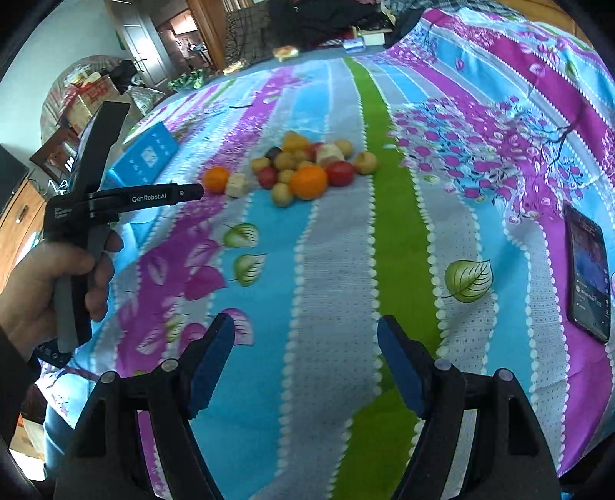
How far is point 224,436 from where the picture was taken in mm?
126

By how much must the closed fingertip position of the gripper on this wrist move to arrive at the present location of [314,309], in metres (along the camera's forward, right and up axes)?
(0.039, 0.004, -0.002)

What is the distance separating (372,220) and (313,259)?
65 millimetres

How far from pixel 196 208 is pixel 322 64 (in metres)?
0.692

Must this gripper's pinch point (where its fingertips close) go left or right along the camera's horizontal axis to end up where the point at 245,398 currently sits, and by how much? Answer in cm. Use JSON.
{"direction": "left", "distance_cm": 4.4}

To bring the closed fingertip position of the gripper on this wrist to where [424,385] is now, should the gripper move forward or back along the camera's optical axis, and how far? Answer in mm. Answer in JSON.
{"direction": "back", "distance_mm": 67}

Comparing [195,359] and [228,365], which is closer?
[195,359]

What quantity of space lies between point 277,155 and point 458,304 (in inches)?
9.45

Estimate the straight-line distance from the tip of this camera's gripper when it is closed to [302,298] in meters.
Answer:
0.046

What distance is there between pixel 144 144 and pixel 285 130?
0.881 feet

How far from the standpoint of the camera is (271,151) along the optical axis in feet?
0.947

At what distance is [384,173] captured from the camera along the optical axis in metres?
0.237

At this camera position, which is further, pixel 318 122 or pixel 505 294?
pixel 318 122

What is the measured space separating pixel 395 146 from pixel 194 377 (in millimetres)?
303

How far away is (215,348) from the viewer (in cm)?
8.7

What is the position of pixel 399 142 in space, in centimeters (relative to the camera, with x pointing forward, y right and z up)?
(26.2, 11.9, 14.5)

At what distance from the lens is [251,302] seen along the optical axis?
184 mm

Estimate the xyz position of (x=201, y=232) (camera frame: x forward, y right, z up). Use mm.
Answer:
(249, -120, 26)

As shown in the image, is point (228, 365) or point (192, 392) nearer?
point (192, 392)

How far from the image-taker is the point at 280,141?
12.89 inches

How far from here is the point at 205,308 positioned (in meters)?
0.189

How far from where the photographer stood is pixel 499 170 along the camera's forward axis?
19.0 cm

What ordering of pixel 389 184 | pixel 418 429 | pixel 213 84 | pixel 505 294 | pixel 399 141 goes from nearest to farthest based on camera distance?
1. pixel 418 429
2. pixel 505 294
3. pixel 389 184
4. pixel 399 141
5. pixel 213 84

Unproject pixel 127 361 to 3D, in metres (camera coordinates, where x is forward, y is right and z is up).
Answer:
(0.169, -0.181, -0.106)

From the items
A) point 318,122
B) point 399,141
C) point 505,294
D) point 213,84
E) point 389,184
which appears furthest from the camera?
point 213,84

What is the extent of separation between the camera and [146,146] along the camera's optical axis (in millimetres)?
332

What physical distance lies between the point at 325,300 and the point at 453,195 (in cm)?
16.3
